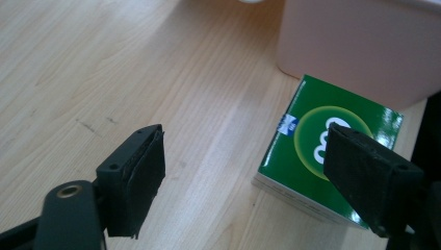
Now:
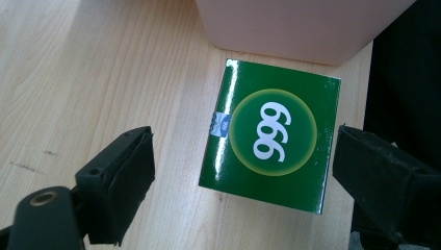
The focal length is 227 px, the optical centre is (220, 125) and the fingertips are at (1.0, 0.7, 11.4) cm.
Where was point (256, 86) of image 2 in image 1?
[326, 102]
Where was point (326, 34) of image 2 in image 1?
[389, 79]
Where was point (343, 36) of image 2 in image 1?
[405, 85]
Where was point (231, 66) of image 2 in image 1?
[307, 80]
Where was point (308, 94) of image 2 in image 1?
[371, 119]
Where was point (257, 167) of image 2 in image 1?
[315, 169]
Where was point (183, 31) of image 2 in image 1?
[254, 51]
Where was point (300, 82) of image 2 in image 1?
[365, 108]
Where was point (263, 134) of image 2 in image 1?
[325, 142]
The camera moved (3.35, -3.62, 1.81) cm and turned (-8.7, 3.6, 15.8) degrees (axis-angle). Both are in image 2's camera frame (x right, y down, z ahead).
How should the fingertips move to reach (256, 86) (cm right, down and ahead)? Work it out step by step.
Match in image 1: (326, 102)
Lens distortion: small
Without the rotation = (326, 102) rotated by (8.7, -3.6, -15.8) degrees = (298, 41)
Shift in y = 41 - 86 = -45 px
Pixels from centre = 41 - 125 = -84 px
Depth = (focal length · move down - pixels from centre · move ahead) / shift = (227 · (-3.62) - (-84) · 1.81) / (-45) = (-821.74 - (-152.04)) / (-45) = -669.7 / (-45) = 14.9 cm
Right of the camera = (x - centre x) · depth / focal length = (256 - 220) · 14.9 / 227 = 2.4 cm
Down from the camera = (y - centre y) · depth / focal length = (86 - 125) · 14.9 / 227 = -2.6 cm
From the fingertips = (right, down, depth) - fingertips = (2.4, -2.6, 14.9) - (1.0, 0.7, 11.4) = (1.4, -3.3, 3.5) cm
Between the fingers? no
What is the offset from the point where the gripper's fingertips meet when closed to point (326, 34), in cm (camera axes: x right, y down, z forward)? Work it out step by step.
Match in image 1: (389, 79)
Lens distortion: small
Without the rotation = (389, 79) rotated by (8.7, -3.6, -15.8) degrees = (353, 1)
Shift in y = 1 - 34 = -33 px
Pixels from centre = 1 - 125 = -124 px
Depth = (focal length · move down - pixels from centre · move ahead) / shift = (227 · (-3.62) - (-124) · 1.81) / (-33) = (-821.74 - (-224.44)) / (-33) = -597.3 / (-33) = 18.1 cm
Right of the camera = (x - centre x) · depth / focal length = (326 - 220) · 18.1 / 227 = 8.5 cm
Down from the camera = (y - centre y) · depth / focal length = (34 - 125) · 18.1 / 227 = -7.3 cm
From the fingertips = (right, down, depth) - fingertips = (8.5, -7.3, 18.1) - (1.0, 0.7, 11.4) = (7.5, -8.0, 6.7) cm
Between the fingers? no
